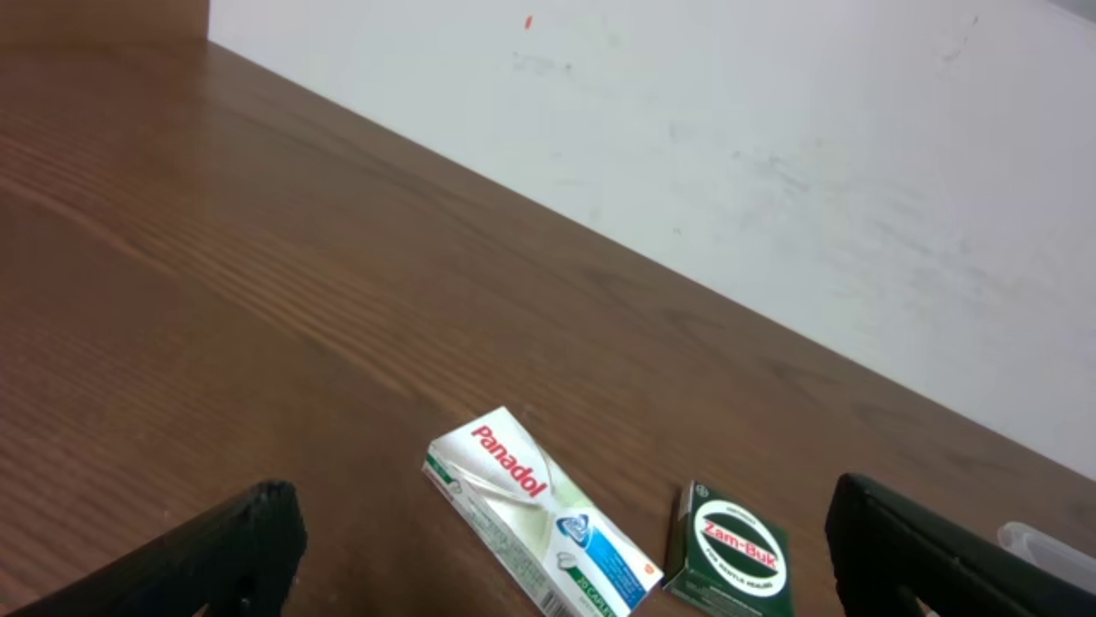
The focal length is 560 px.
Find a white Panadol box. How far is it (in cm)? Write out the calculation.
Position in the image: (584, 573)
Edges: (498, 558), (574, 486)
Apparent size = sqrt((574 - 498)^2 + (558 - 486)^2) = 105 px
True size ≈ 4.9 cm
Depth = focal length * true size / apparent size = 560 * 4.9 / 105 = 26.1 cm
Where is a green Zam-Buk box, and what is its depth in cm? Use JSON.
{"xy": [728, 575], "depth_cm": 28.0}
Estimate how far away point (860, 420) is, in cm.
50.2
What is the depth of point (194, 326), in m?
0.312
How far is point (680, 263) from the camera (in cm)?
60.3
